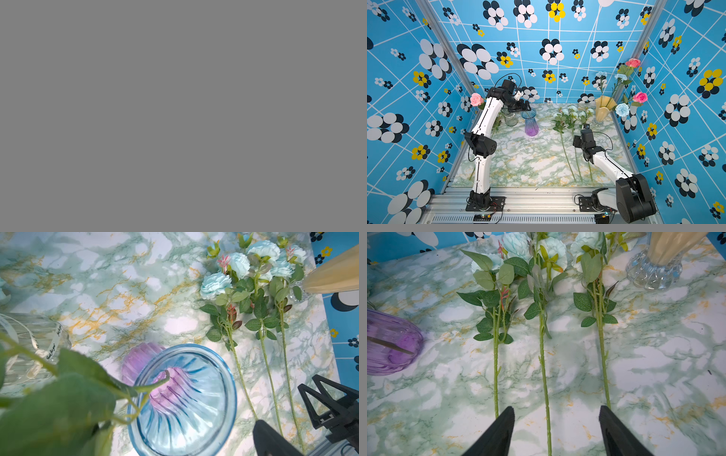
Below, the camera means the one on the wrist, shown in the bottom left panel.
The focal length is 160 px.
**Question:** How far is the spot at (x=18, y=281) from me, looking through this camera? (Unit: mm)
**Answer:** 260 mm.

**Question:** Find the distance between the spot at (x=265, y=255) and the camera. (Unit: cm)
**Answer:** 37 cm.

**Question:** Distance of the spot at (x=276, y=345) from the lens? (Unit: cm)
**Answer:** 49 cm.

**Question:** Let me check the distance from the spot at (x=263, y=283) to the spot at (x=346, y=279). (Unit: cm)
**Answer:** 18 cm.

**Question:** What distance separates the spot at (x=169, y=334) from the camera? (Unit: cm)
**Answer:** 36 cm.

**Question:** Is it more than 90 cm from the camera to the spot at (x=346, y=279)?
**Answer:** No.

